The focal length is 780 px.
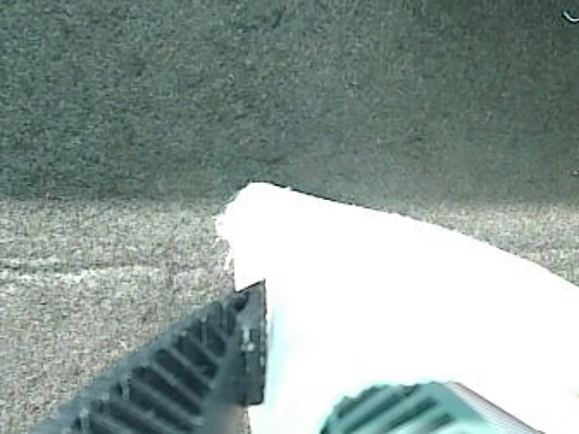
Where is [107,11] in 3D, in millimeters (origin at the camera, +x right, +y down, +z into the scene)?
(-50, -57, 218)

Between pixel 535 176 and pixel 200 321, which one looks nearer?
pixel 200 321

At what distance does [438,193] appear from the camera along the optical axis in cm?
23.6

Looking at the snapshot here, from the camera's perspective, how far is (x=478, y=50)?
0.23 metres

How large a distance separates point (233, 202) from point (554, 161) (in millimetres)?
98

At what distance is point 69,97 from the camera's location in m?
0.22

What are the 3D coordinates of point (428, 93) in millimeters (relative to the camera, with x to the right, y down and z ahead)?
(41, -36, 229)

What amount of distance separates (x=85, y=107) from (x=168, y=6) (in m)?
0.04

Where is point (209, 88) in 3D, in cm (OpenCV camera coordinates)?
(-2.3, -3.7, 22.5)

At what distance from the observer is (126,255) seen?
0.769ft

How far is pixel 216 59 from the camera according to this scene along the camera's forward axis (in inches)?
8.78

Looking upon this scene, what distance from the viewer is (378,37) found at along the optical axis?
224 millimetres

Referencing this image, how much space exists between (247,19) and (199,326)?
0.392 ft

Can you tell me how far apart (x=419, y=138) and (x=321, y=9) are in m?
0.05

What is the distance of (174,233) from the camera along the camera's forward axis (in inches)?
9.20

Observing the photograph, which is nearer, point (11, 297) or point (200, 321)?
point (200, 321)

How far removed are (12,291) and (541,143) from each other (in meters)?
0.16

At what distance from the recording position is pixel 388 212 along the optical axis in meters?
0.24

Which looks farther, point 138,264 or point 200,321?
point 138,264

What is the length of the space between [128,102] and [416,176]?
3.43 inches

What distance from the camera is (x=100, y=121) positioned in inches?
8.86
